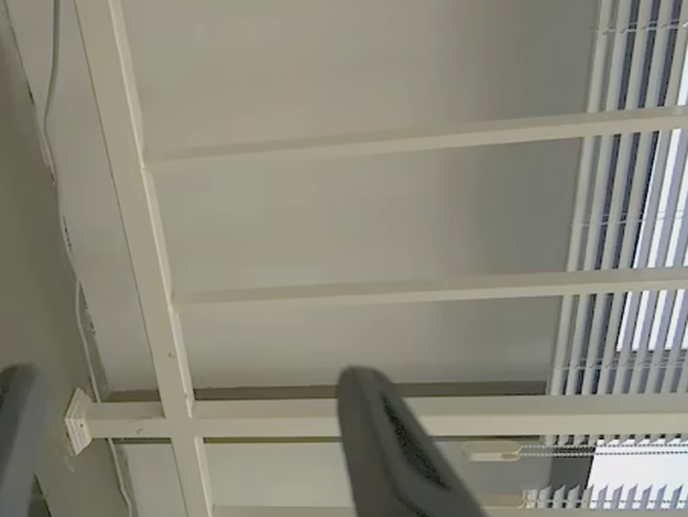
(1) Give me the depth of the spot at column 69, row 394.
Solution: 101.9 centimeters
(2) Depth of the spot at column 210, row 6 from the viewer?
Solution: 99.5 centimeters
(3) Of the spot at column 398, row 8 and the spot at column 225, row 350, which one is farther from the camera?
Solution: the spot at column 225, row 350
(4) How far into the scene is the spot at column 306, row 347, counting from the camera?
Solution: 122.5 centimeters
(5) what depth is the spot at column 445, row 41 at
Solution: 103.9 centimeters
(6) Report the point-to-point distance between the spot at column 535, row 408 and the spot at column 210, row 6.
Solution: 67.6 centimeters
(7) Report the depth value at the spot at column 535, row 408.
Solution: 104.9 centimeters
(8) How far is the spot at column 445, row 41 to the spot at column 225, row 350?
Solution: 55.7 centimeters
